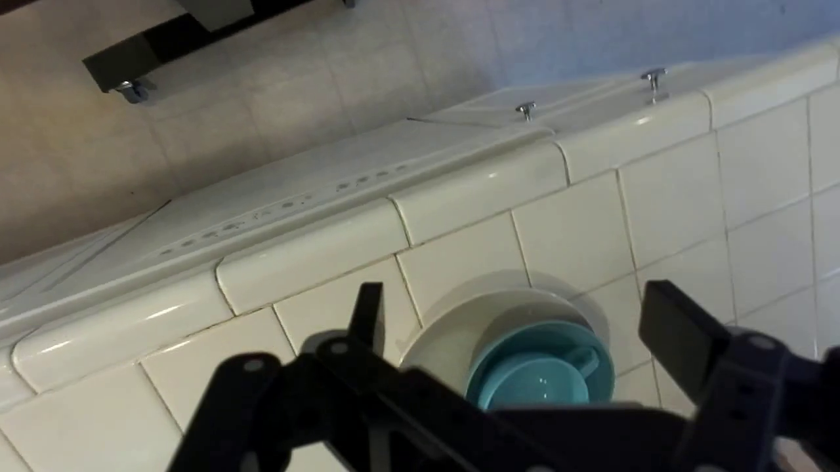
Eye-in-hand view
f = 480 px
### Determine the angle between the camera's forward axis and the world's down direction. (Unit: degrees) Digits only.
20

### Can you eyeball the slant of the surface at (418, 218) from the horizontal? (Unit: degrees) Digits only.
0

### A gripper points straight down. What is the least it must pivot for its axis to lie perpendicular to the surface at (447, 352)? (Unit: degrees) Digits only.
10

